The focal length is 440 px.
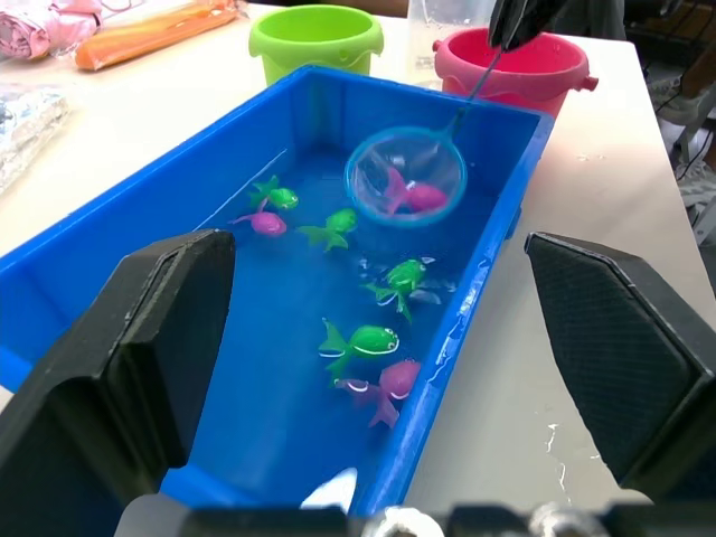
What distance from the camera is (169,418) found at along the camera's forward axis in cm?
6.4

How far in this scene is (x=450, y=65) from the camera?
318mm

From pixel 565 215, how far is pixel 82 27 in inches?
25.91

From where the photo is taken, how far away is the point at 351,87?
12.82 inches

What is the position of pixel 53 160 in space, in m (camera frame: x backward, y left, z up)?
(-0.397, 0.278, 0.099)

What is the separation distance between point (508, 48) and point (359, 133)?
0.125 meters

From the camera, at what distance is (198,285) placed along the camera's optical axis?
7.2cm

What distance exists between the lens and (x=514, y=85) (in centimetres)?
29.6

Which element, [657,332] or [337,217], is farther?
[337,217]

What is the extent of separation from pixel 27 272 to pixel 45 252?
0.011m

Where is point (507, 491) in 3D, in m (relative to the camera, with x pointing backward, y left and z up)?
(-0.189, -0.066, -0.097)

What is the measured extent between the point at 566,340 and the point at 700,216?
1470 mm

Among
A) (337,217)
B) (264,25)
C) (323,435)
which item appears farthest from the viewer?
(264,25)

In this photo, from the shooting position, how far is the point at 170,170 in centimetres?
24.3

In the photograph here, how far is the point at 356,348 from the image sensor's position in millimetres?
219

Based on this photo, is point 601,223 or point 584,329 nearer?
point 584,329

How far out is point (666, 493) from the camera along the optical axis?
0.204ft

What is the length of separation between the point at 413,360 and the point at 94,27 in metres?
0.674

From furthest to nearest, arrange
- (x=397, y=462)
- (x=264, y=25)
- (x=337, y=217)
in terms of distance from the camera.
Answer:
(x=264, y=25), (x=337, y=217), (x=397, y=462)

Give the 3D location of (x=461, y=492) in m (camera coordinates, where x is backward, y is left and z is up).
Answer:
(-0.188, -0.045, -0.097)

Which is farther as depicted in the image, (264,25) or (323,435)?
(264,25)

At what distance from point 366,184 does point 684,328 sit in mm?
234

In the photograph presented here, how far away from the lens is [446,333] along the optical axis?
0.540ft
